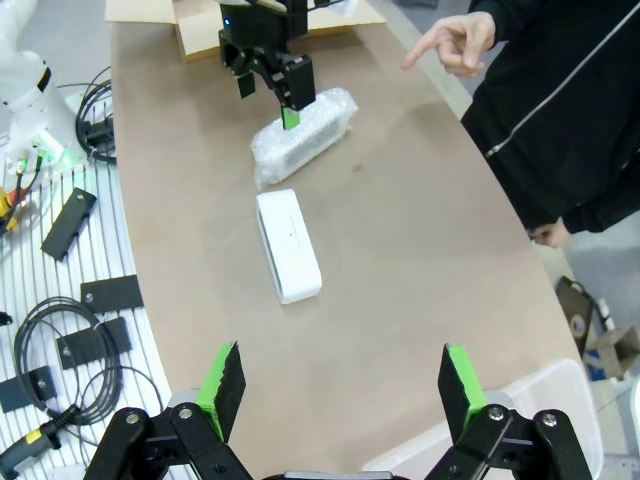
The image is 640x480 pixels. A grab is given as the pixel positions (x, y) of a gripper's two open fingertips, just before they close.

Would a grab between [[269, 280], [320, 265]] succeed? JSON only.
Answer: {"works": true}

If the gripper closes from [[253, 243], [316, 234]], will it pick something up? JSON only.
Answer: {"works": true}

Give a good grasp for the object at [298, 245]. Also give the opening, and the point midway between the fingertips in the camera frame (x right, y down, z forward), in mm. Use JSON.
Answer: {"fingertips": [[255, 256], [318, 236]], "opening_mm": 84, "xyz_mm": [-40, -1, 450]}

